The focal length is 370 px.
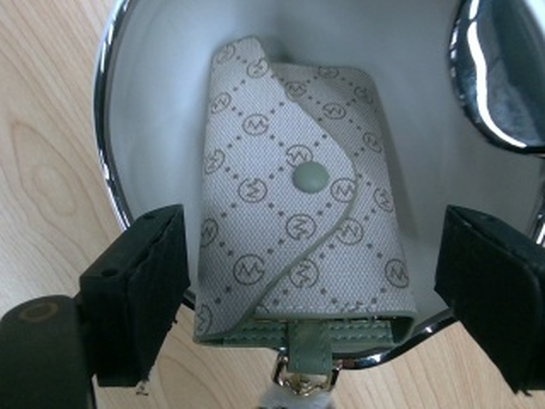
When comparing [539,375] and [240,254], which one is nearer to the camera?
[539,375]

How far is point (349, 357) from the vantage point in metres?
0.089

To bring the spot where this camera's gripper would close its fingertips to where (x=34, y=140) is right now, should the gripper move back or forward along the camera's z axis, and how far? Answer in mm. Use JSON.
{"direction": "forward", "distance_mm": 49}

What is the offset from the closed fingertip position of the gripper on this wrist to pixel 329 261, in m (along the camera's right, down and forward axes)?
(0.002, 0.007, -0.027)

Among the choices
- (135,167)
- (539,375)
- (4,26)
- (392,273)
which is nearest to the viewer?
(539,375)

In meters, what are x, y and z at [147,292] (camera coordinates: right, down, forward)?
(-0.024, 0.017, 0.070)

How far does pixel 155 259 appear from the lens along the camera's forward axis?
74 millimetres

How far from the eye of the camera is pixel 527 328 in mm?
65

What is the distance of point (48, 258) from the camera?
168 millimetres

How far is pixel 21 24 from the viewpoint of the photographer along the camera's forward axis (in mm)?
155

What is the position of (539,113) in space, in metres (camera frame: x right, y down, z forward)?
(0.057, -0.020, 0.078)

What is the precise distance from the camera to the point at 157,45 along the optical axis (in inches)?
4.63

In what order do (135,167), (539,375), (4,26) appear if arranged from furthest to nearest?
(4,26) > (135,167) > (539,375)

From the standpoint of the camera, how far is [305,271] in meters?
0.084

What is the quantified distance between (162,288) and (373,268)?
4.7 cm

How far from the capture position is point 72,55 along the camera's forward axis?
16.1cm

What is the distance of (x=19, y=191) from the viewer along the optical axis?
0.163m

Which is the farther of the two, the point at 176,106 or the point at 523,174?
the point at 176,106

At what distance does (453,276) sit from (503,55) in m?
0.049

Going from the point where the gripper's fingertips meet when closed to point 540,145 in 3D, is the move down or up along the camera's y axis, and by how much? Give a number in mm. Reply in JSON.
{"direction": "up", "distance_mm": 19}

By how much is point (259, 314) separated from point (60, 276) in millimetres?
129

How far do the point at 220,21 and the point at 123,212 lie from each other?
0.076m

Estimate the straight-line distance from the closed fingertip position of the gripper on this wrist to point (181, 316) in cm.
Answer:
10.5

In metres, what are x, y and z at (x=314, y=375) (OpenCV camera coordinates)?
(0.010, 0.039, 0.085)

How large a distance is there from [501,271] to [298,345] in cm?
4.5

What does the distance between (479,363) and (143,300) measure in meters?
0.243

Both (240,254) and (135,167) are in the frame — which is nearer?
(240,254)
